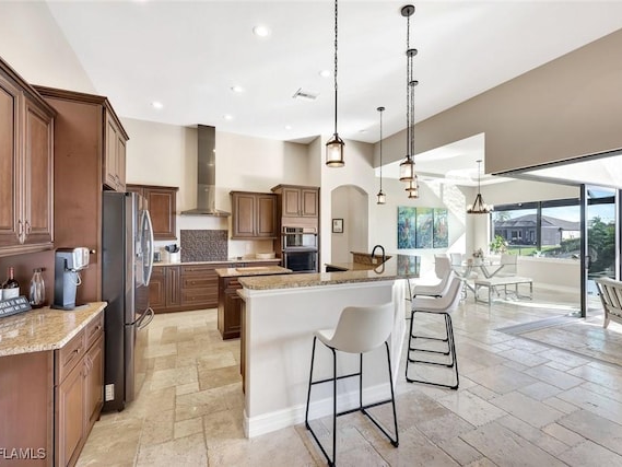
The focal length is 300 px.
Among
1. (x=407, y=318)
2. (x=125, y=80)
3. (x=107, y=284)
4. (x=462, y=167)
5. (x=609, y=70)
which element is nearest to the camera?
(x=107, y=284)

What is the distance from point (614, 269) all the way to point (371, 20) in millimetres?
6240

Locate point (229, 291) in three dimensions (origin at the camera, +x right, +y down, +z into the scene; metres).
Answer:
(-1.07, 0.76, 3.91)

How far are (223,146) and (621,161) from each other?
751cm

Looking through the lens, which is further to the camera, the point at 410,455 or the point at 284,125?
the point at 284,125

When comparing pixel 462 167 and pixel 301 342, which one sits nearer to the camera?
pixel 301 342

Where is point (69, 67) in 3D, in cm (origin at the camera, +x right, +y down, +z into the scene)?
(-260, -180, 328)

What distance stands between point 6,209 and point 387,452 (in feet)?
8.95

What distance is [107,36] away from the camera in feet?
10.4

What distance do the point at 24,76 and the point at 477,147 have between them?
5958mm

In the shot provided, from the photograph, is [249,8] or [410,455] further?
[249,8]

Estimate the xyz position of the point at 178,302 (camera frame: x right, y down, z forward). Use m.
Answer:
(-2.35, 1.23, 5.36)

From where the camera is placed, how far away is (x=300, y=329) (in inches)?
88.0

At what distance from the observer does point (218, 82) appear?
4.13m

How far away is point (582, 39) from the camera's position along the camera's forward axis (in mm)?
3081

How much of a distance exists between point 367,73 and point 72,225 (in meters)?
3.58

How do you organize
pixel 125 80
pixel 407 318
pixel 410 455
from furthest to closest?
1. pixel 407 318
2. pixel 125 80
3. pixel 410 455

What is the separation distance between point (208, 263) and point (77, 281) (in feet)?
11.2

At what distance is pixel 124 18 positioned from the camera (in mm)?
2902

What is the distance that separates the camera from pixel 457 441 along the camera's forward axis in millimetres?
2022

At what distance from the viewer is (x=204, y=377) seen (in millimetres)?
2987

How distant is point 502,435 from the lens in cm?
207

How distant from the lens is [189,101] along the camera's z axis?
4741 millimetres
